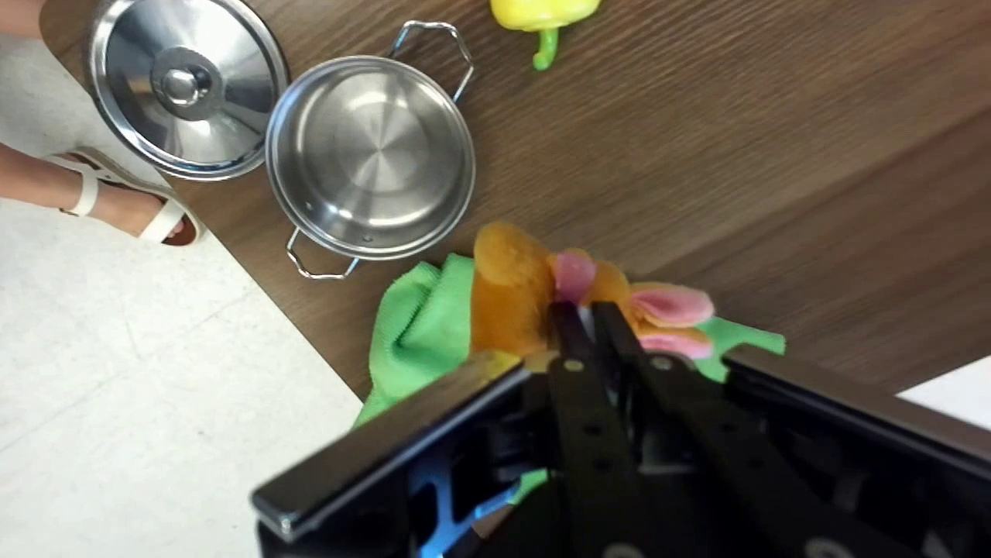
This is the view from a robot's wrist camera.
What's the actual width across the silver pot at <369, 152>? Somewhere near 10.0 cm.
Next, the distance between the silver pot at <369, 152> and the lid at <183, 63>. Around 9.7 cm.
